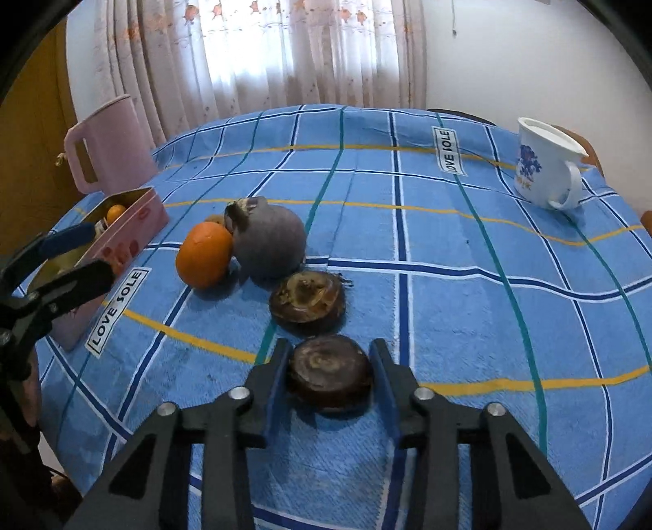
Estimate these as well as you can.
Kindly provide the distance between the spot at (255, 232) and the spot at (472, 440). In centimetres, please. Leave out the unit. 14.6
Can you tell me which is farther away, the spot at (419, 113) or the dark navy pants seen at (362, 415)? can't see any dark navy pants
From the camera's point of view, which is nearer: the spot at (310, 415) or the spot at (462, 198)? spot at (310, 415)
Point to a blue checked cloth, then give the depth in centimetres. (468, 253), 16.3 cm
